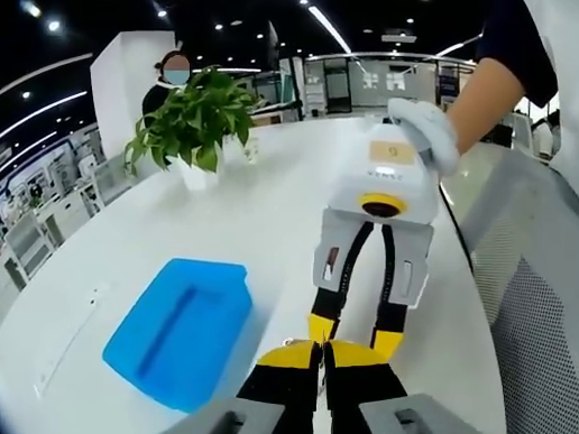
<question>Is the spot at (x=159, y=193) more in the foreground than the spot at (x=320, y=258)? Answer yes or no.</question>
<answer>no</answer>
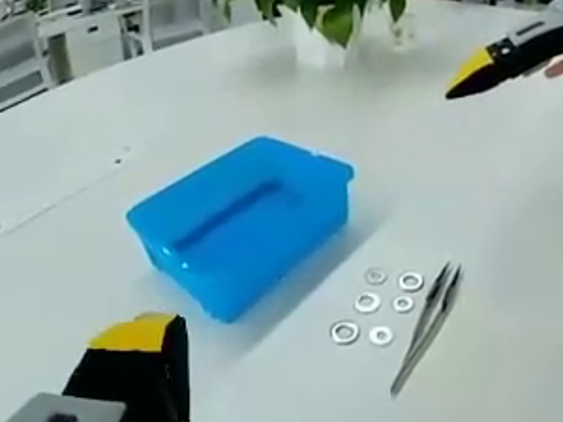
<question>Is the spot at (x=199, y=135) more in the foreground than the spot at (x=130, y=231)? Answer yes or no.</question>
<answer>no</answer>
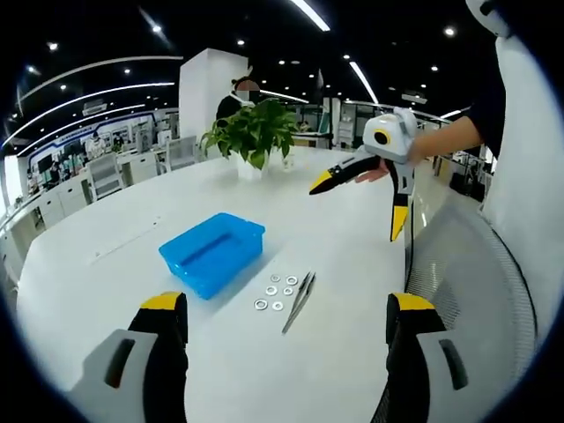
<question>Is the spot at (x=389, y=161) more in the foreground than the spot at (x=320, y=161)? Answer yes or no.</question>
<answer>yes</answer>
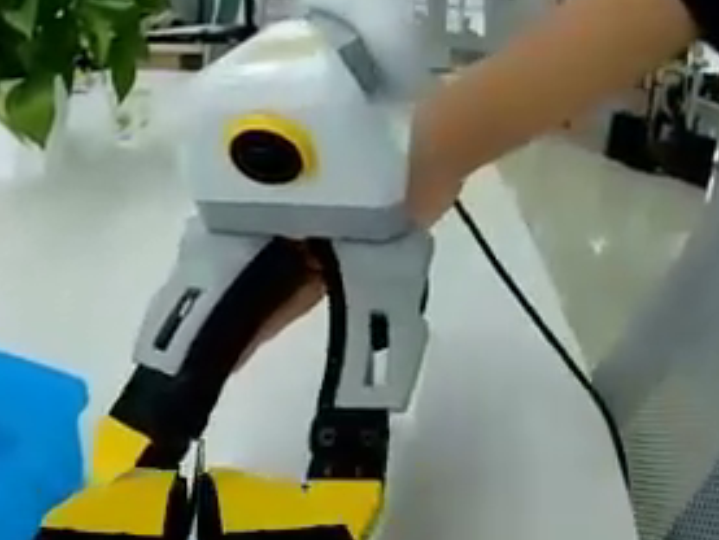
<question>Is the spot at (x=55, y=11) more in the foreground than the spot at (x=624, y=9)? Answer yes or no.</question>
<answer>no</answer>
